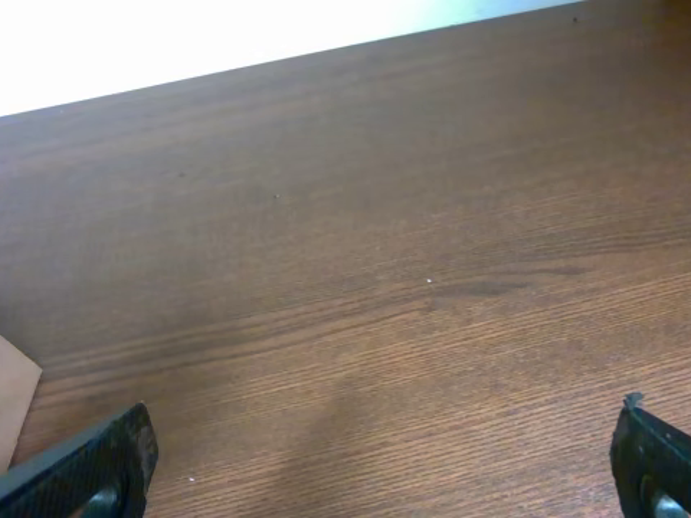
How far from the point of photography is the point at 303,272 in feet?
1.036

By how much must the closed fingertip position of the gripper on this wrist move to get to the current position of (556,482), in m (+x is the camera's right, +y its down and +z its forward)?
(0.086, 0.065, 0.105)

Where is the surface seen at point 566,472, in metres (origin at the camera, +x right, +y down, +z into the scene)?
(0.100, 0.096, 0.202)

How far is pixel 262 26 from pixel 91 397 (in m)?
0.449

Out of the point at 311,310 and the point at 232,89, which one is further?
the point at 232,89

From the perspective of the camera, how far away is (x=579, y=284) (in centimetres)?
27.2

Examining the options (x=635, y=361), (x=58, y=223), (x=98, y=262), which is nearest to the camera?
(x=635, y=361)

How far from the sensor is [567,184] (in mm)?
336

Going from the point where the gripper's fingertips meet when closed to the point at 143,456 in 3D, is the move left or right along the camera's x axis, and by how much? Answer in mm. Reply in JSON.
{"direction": "left", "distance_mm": 47}

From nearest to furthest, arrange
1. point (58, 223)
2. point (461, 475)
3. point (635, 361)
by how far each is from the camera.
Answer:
point (461, 475) < point (635, 361) < point (58, 223)

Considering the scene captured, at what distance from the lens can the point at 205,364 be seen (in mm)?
277

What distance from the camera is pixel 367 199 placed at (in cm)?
36.0

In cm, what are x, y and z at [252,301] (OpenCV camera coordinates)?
(-5.9, 2.7, 30.5)

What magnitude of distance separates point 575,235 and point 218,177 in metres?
0.290

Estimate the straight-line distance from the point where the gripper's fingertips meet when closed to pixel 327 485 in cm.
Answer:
14.2

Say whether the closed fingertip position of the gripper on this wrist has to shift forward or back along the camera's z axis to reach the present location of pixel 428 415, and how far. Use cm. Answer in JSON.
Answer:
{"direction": "forward", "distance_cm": 13.8}

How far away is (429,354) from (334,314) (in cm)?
6.4

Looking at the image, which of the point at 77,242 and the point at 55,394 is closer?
the point at 55,394

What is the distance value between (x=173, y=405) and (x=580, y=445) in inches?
8.25

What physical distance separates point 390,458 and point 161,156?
14.04 inches

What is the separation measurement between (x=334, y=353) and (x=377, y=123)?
252 mm

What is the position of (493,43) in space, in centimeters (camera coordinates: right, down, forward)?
(17.2, -25.1, 52.8)

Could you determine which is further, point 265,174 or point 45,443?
point 265,174

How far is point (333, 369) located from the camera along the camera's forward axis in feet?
0.855

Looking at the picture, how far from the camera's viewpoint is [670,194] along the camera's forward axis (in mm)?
312

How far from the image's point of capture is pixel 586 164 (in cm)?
34.9

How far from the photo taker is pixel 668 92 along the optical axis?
0.404 metres
